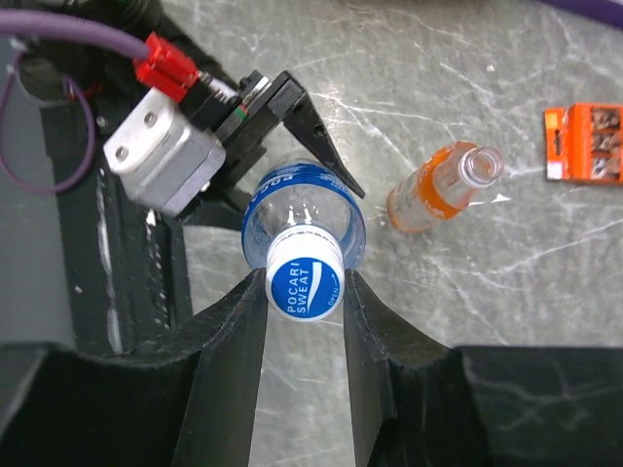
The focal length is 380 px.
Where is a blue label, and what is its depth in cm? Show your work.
Location: (306, 284)
Edges: (272, 288), (339, 288)
Span in pixels = 339 - 272 = 67 px
True span ≈ 2.4 cm
Depth = focal length · true span / span in pixels = 380 · 2.4 / 67 = 13.6 cm
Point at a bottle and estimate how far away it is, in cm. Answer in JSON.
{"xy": [304, 228], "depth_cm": 15.4}
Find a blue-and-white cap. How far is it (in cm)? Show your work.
Location: (304, 262)
Edges: (305, 225), (305, 321)
Span in pixels = 321 - 225 = 96 px
True span ≈ 3.7 cm
Depth = focal length · true span / span in pixels = 380 · 3.7 / 96 = 14.6 cm
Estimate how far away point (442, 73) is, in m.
0.51
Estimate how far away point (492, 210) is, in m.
0.50
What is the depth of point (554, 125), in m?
0.50
